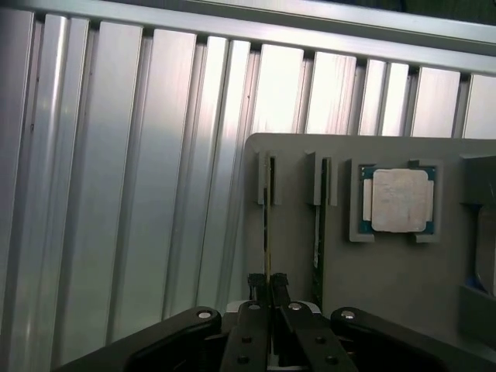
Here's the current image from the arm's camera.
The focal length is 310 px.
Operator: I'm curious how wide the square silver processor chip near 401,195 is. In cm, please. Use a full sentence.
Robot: From the image, the width of the square silver processor chip near 401,195 is estimated at 4 centimeters.
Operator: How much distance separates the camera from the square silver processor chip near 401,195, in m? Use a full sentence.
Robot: The camera sees the square silver processor chip near 401,195 at a depth of 0.21 meters.
